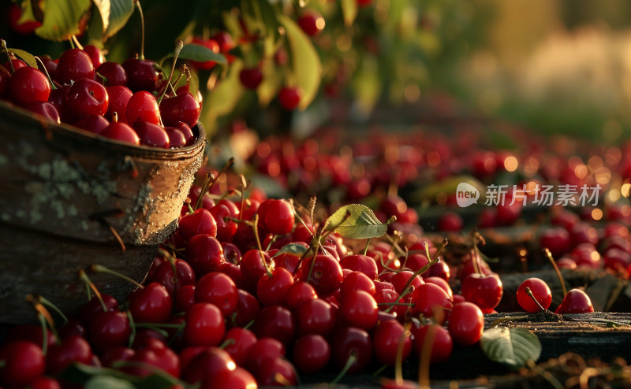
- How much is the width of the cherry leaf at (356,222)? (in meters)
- 0.02 m
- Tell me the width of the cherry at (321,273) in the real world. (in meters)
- 0.02 m
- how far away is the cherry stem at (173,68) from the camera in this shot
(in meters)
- 0.49 m
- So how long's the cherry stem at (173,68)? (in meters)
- 0.04 m
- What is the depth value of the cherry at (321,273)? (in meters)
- 0.47 m
